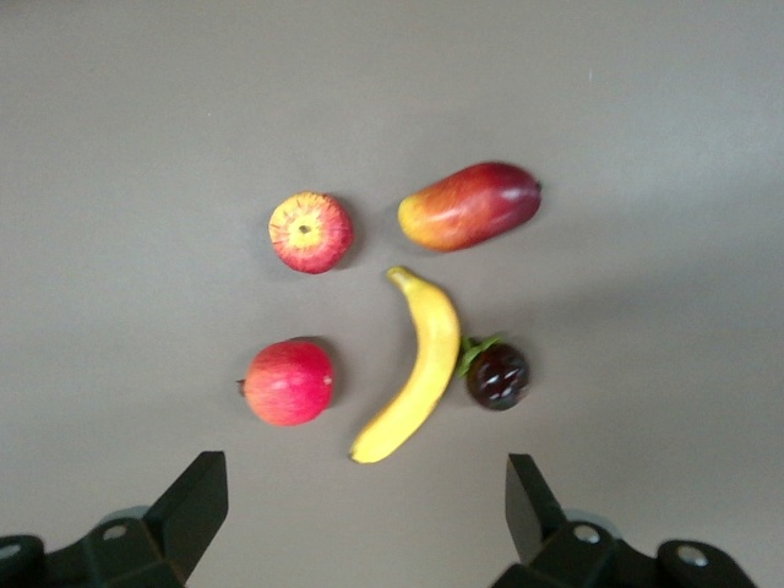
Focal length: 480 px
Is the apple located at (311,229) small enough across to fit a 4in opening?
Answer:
yes
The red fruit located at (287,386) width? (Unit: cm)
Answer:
7.8cm
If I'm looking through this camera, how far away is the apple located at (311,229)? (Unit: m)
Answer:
0.390m
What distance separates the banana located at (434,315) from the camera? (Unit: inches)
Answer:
16.7in
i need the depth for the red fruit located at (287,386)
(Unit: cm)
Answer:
40.4cm
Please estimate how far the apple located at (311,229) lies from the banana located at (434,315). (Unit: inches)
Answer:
5.1in
